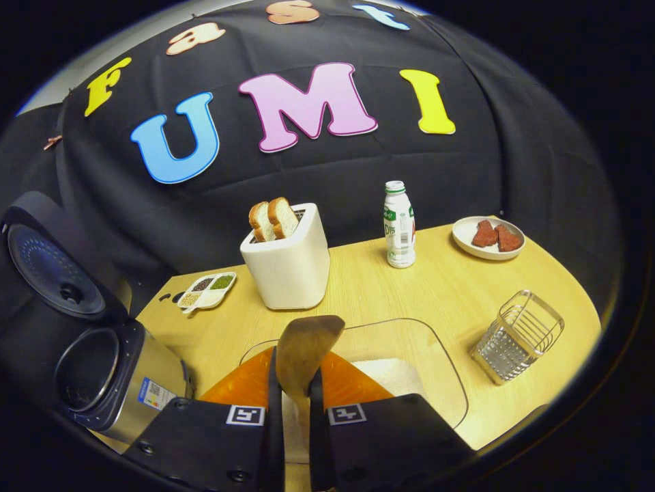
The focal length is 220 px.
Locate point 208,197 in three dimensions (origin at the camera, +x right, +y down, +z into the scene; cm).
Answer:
(-36.6, -17.8, 59.3)

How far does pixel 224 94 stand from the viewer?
45.0 cm

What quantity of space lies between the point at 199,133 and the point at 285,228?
0.484m

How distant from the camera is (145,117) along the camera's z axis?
41.0cm

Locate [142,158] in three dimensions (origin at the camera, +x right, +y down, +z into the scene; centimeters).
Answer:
(-59.3, -34.7, 47.1)

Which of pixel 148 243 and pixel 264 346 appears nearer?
pixel 264 346

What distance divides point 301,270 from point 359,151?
46.9 cm

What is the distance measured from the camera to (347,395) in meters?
0.077

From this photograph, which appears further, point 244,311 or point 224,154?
point 224,154

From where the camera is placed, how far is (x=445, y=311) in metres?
0.316

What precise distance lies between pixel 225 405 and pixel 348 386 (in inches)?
2.25

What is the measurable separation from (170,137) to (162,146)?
4.3cm

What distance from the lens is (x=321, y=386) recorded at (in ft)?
0.278

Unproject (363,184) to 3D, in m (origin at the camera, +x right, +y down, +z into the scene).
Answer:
(0.116, -0.214, 0.651)

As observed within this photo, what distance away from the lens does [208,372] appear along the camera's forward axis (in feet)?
0.878

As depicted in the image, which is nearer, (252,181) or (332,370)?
(332,370)

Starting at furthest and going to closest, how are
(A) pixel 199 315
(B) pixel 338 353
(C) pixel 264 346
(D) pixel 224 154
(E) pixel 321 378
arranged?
(D) pixel 224 154 → (A) pixel 199 315 → (C) pixel 264 346 → (B) pixel 338 353 → (E) pixel 321 378

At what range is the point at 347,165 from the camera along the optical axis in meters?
0.618

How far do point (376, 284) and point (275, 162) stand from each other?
0.465m

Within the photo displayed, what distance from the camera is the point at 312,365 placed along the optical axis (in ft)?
0.300

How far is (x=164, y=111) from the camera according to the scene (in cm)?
42.5

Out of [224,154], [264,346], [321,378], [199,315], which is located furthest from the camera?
[224,154]

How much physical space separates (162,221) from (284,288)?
559 millimetres
